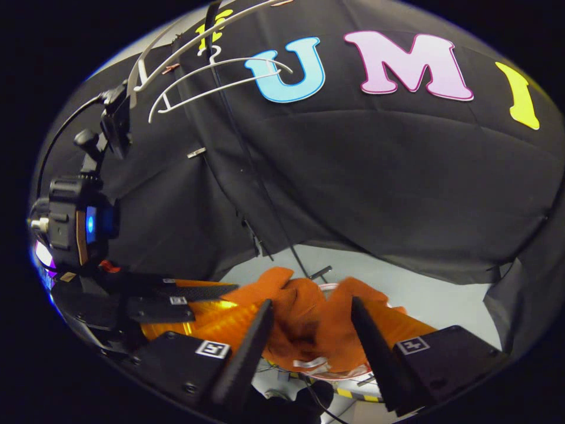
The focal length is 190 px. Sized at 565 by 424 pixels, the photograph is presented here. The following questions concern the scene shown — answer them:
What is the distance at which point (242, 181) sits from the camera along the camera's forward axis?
98.0 centimetres

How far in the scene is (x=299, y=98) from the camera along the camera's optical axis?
0.528m

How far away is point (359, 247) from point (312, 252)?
319 mm

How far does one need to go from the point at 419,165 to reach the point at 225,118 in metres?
0.862

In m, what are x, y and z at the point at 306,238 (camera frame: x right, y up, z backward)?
(0.157, -0.198, -1.201)

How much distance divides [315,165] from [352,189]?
0.179 meters

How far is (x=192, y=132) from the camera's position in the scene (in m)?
0.836

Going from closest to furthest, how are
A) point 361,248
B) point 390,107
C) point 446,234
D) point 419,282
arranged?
point 390,107
point 446,234
point 419,282
point 361,248

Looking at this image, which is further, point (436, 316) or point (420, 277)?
point (420, 277)

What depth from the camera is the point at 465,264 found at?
0.548 m

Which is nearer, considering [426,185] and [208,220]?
[426,185]

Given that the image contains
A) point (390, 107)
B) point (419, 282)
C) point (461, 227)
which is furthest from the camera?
point (419, 282)

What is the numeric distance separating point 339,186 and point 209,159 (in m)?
0.698

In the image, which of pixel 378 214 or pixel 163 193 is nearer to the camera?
pixel 378 214

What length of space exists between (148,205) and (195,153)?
1.274 feet

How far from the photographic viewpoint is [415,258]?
2.511 feet

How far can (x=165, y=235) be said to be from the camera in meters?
0.890

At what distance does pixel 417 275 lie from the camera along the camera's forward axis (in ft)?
2.663

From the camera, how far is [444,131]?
33.2 centimetres

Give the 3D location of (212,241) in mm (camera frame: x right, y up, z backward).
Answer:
(-429, -200, -1077)

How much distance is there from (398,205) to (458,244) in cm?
37.8

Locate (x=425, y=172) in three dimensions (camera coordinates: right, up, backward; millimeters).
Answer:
(453, 151, -465)

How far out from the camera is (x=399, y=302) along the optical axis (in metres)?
0.742
